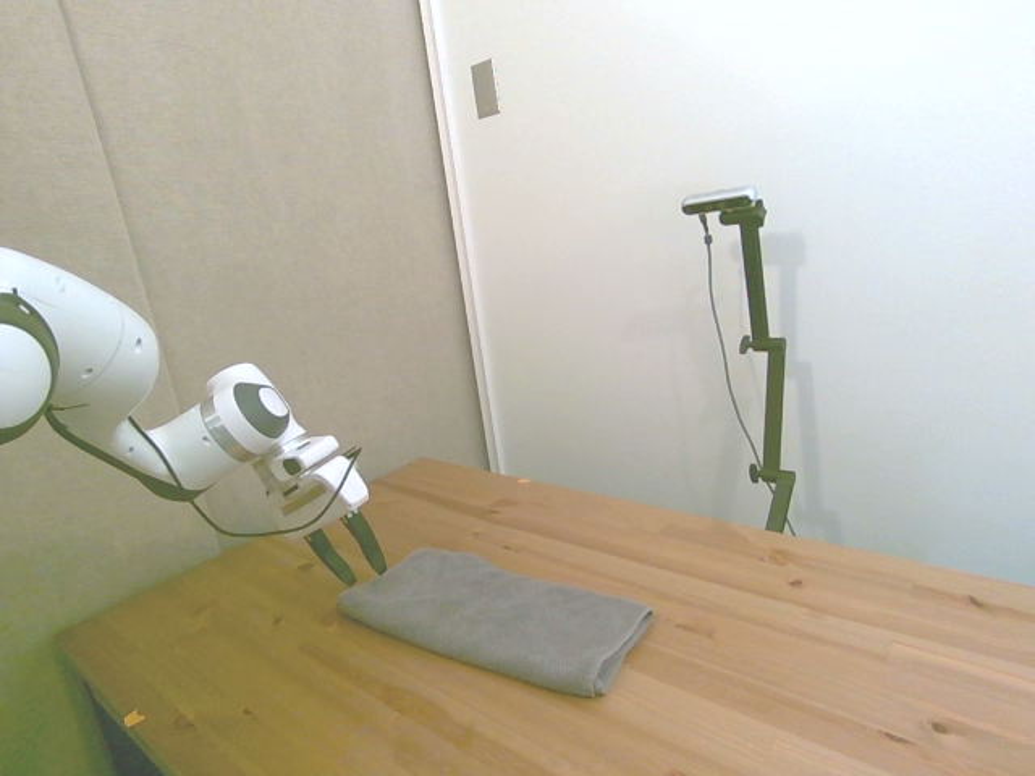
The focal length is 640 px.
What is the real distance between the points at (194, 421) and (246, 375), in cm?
10.7
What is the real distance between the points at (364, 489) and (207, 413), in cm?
21.8
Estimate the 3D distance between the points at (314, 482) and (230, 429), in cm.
14.1
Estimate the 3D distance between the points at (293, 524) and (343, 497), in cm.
15.2
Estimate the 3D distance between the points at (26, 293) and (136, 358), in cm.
10.8
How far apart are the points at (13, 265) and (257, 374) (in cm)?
40.1
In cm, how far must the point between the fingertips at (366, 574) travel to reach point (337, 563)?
5.3
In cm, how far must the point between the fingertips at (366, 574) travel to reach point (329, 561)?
6.3
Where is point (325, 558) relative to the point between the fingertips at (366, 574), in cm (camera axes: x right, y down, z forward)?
-6.4, -1.8, 1.9
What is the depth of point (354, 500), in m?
0.850
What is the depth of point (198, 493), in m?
0.813
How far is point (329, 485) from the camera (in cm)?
84.5
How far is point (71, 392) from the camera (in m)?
0.566
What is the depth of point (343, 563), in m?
0.955
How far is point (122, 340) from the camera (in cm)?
57.6
